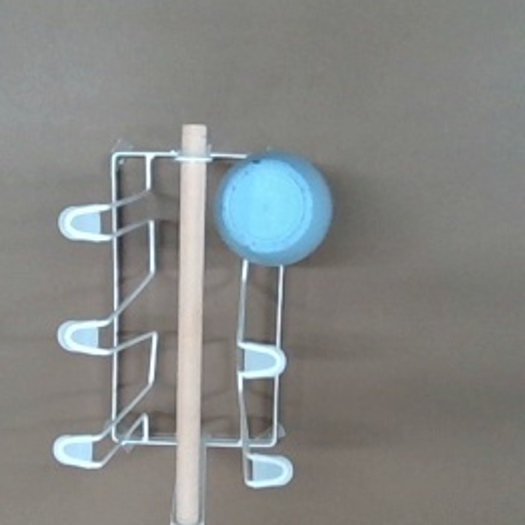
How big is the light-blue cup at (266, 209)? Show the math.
True size ≈ 7.0 cm
Edges: (215, 209), (331, 209)
Apparent size = 331 - 215 = 116 px
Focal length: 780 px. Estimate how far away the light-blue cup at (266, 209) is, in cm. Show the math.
Distance = focal length · true size / apparent size = 780 · 7.0 / 116 = 47.1 cm
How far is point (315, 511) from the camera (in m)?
0.652
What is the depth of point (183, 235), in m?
0.430
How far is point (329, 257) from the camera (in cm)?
60.5
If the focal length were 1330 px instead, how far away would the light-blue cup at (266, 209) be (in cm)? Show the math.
Distance = focal length · true size / apparent size = 1330 · 7.0 / 116 = 80.3 cm
